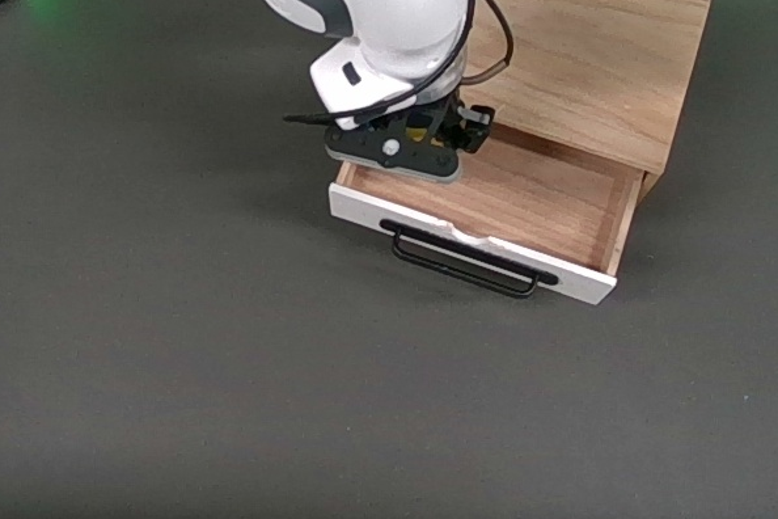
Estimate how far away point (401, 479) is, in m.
1.01
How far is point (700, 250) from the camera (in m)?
1.09
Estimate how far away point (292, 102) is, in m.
1.19
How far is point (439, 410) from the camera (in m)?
1.03
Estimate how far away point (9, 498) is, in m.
1.02
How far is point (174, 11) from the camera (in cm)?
125.0
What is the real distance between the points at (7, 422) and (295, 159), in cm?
50.0
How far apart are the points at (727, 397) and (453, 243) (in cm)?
39.7
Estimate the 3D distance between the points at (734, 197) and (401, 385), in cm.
50.3
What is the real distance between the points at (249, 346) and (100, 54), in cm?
48.7
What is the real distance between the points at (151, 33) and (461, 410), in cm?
68.7
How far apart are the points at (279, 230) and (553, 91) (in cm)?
38.9
